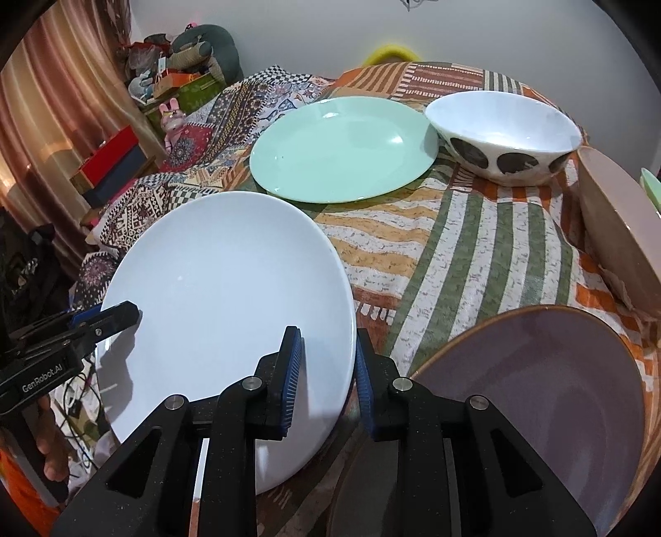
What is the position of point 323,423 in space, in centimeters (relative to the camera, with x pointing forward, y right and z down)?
(9.2, 0.0, 6.1)

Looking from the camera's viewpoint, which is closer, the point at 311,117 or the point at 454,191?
the point at 454,191

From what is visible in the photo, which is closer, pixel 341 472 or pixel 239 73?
pixel 341 472

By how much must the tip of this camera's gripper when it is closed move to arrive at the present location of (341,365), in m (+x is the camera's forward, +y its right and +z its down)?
(-0.027, 0.006, 0.002)

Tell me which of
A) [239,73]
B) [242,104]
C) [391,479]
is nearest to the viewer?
[391,479]

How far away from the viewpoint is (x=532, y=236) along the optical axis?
0.379 ft

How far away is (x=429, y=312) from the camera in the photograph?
0.389 ft

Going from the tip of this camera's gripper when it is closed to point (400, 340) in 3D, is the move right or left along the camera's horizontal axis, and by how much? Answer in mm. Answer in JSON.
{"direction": "right", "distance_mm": 36}

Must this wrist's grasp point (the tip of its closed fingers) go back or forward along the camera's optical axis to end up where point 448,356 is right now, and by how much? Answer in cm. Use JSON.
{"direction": "back", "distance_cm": 3.3}

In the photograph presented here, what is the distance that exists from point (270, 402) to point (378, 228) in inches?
4.92

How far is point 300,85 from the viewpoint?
2.004ft

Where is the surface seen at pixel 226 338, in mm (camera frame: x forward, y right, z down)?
(141, -58, 38)

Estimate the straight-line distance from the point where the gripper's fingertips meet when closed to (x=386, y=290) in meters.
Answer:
0.043

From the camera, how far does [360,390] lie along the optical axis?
0.088 metres

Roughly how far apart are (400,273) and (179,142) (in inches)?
33.32

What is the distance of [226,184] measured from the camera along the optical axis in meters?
0.411

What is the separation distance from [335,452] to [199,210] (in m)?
0.174

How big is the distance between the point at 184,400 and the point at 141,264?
14.6 cm

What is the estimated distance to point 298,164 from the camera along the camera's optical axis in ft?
0.738

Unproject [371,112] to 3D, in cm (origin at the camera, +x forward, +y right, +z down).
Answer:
(24.2, 5.4, -18.2)

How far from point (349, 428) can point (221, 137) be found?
810 millimetres

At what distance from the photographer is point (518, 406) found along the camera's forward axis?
80 millimetres

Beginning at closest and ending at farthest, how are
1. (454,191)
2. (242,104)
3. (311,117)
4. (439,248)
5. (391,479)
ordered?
(391,479), (439,248), (454,191), (311,117), (242,104)

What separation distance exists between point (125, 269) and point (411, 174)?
0.773 ft

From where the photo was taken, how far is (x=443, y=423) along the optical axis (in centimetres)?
6.2

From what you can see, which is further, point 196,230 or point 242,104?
point 242,104

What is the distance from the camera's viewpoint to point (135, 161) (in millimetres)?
682
